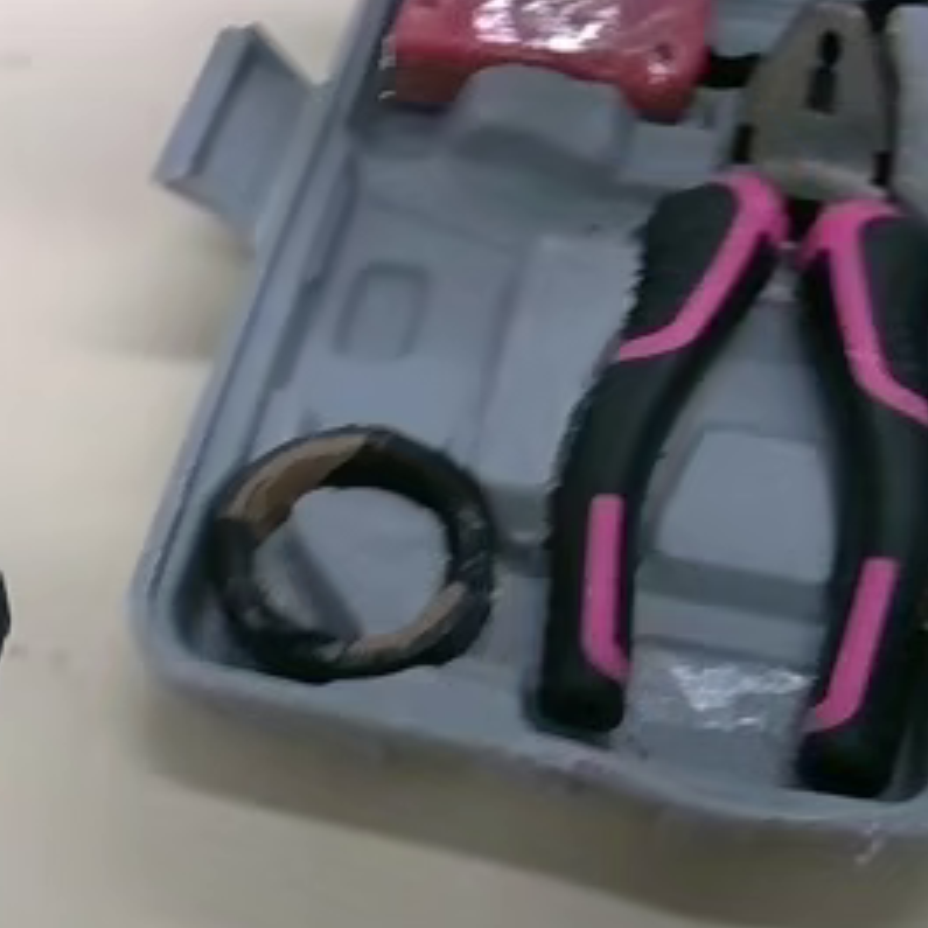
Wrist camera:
the small black tape roll @ <355, 456> z distance from camera:
9 inches.
